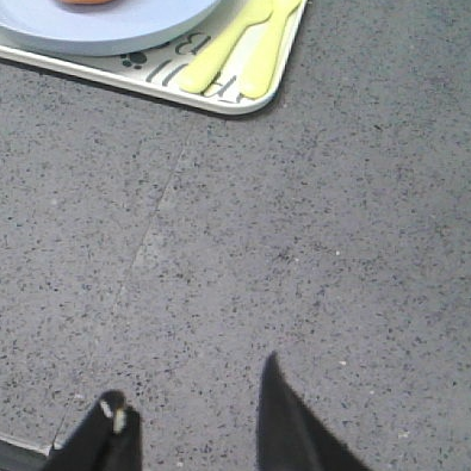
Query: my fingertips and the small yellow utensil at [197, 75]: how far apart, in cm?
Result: 34.5
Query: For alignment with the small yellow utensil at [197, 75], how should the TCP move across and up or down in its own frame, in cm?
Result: 0.3 to the right / 5.3 up
